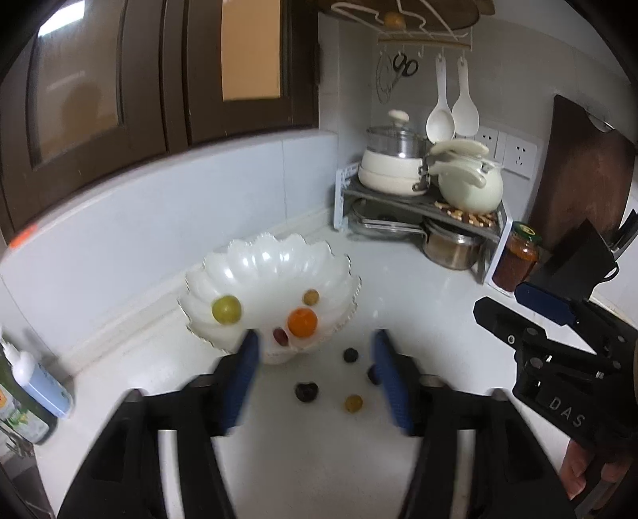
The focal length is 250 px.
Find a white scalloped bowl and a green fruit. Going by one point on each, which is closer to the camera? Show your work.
White scalloped bowl: pixel (269, 272), depth ~ 47.8 cm
Green fruit: pixel (227, 309), depth ~ 35.5 cm
Compare the depths: 35.5 < 47.8
Closer: green fruit
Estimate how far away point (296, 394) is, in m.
0.28
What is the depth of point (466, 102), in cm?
36.2
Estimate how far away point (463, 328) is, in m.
0.38
